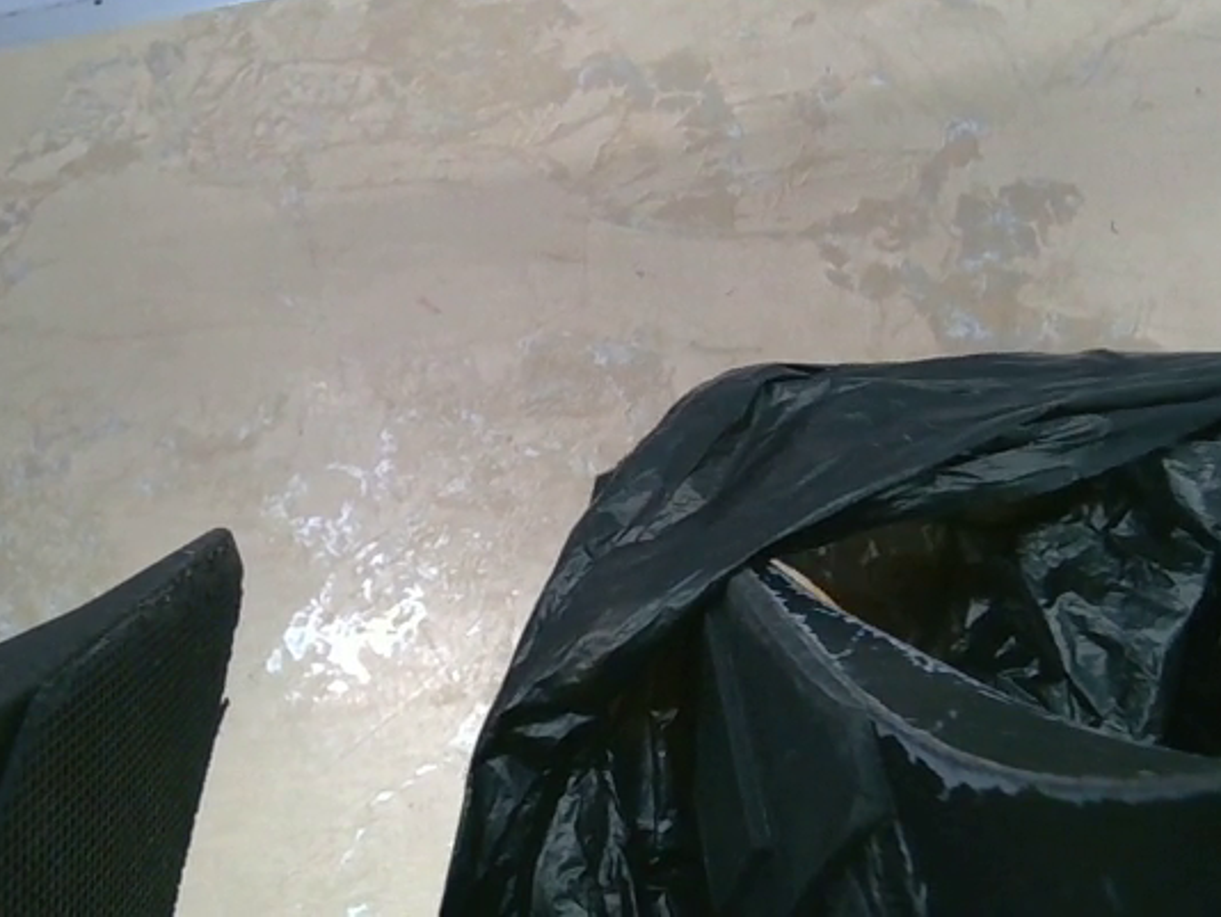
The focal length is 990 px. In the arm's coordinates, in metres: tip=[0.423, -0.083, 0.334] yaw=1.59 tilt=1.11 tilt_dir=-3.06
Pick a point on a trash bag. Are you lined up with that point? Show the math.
Trash bag: at (1139, 545)
Spot straight below the gripper: (572, 607)
Offset right in the picture ≈ 0.097 m
Offset up in the picture ≈ -0.002 m
Picture right, in the arm's axes = (cos(yaw), sin(yaw)) = (cos(1.59), sin(1.59)) = (-0.019, 1.000)
Picture up, in the arm's axes = (-sin(yaw), cos(yaw)) = (-1.000, -0.019)
Move = offset right × picture right + offset up × picture up = 0.097 × (-0.019, 1.000) + (-0.002) × (-1.000, -0.019) = (0.000, 0.097) m
Target = tip + move = (0.423, -0.083) + (0.000, 0.097) = (0.423, 0.014) m
Distance to move = √(0.000² + 0.097²) = 0.097 m
Lined up (within 0.02 m)? 0.097 ≥ 0.02, so no
